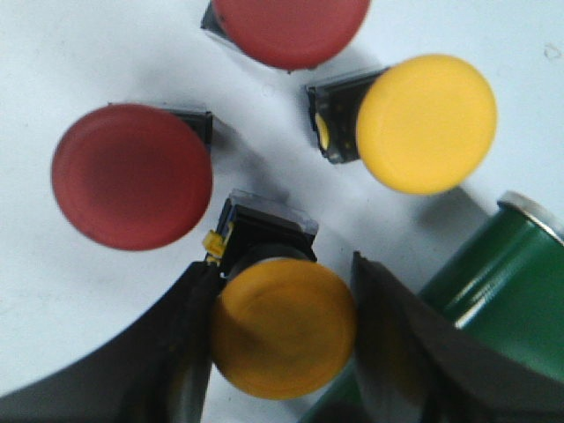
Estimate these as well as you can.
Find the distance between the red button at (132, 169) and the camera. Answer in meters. Estimated at 0.105 m.
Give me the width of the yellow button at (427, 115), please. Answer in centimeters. About 3.8 cm, judging by the image.
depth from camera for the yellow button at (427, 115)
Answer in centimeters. 11.4 cm, roughly.
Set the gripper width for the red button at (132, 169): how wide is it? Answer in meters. 0.038 m
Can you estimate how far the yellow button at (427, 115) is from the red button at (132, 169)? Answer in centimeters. That's roughly 7.6 cm.
